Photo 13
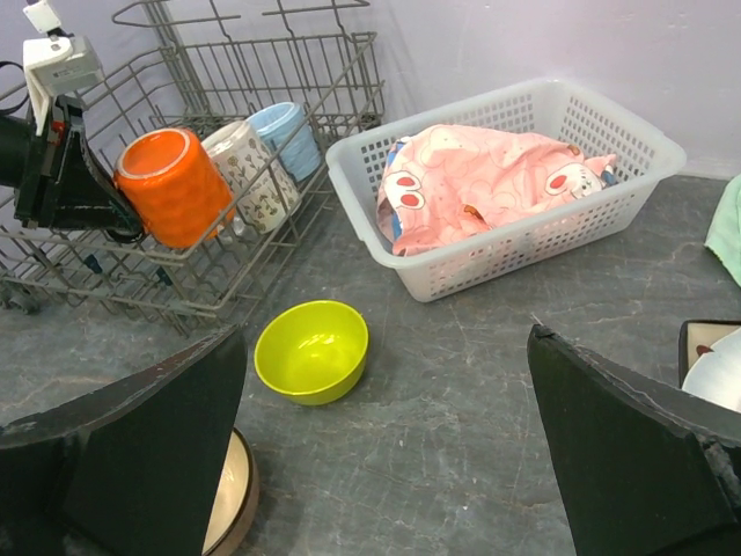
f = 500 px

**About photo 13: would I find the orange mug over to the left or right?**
Left.

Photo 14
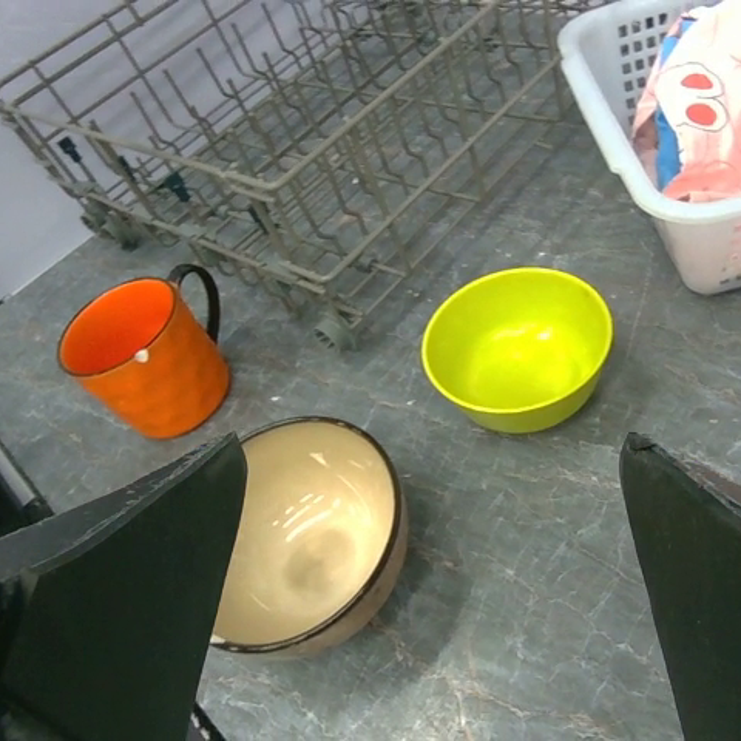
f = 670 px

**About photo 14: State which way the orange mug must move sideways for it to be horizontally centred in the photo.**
Right.

